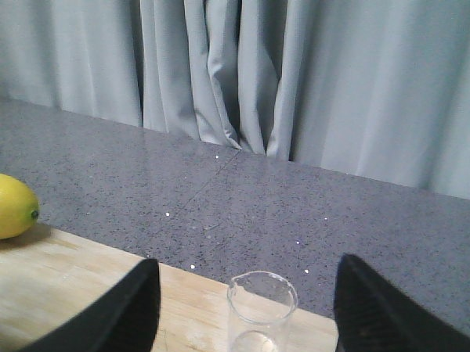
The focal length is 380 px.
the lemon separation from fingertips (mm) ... 327
